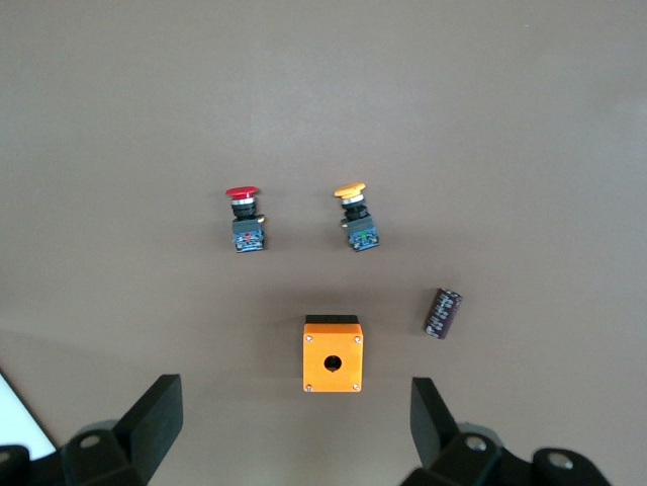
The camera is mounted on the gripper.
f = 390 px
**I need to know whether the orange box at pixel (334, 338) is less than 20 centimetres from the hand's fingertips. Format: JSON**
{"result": false}

